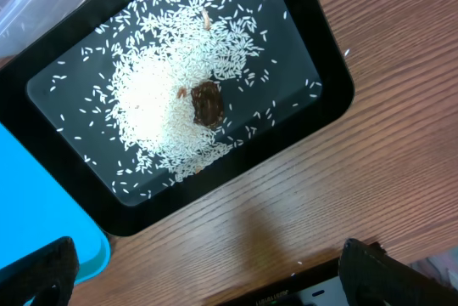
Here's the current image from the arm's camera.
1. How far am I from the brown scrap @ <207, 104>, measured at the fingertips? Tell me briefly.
I'd put it at 6.9 inches.
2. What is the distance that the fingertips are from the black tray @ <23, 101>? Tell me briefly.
Close to 9.9 inches.
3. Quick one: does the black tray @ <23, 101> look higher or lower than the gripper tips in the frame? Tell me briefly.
The black tray @ <23, 101> is higher in the frame.
